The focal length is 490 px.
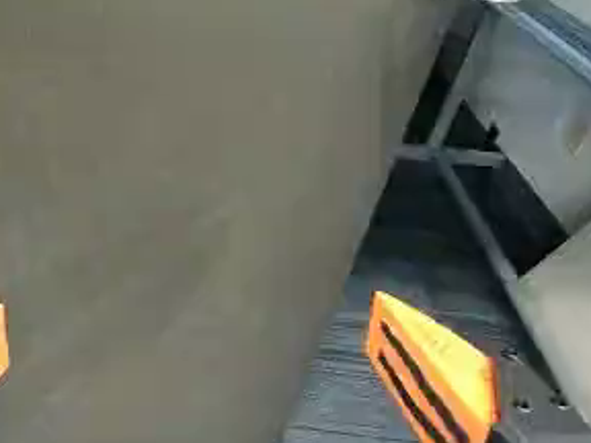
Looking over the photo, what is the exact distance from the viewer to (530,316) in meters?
1.478

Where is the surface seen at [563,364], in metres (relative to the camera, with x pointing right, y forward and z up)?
(0.625, 1.392, -0.341)

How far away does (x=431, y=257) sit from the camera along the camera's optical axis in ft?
5.518

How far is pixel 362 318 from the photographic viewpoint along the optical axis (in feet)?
4.662

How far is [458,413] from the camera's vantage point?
14.2 cm

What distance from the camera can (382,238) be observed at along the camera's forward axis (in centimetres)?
169.5

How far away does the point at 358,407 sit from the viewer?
1.221 m

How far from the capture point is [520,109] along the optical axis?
79.68 inches

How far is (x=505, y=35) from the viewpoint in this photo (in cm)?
212.8

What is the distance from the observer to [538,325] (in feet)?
4.807
